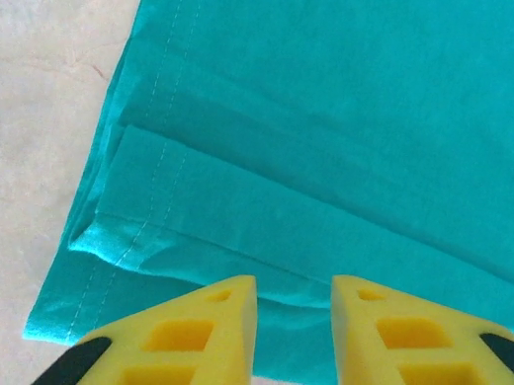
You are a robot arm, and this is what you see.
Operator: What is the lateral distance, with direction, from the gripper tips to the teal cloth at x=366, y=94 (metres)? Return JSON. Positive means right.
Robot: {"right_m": 0.027}
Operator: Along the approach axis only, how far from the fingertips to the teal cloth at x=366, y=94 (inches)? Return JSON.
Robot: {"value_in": 2.6}
